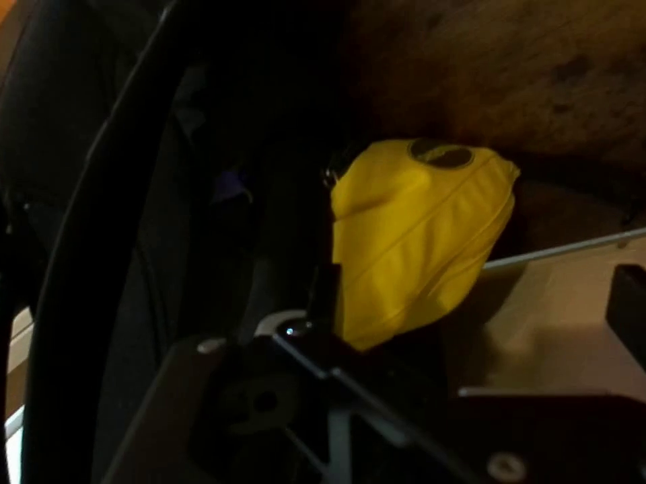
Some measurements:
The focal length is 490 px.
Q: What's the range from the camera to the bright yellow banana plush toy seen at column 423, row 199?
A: 25.6 cm
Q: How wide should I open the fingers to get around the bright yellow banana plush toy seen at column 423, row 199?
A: 8.8 cm
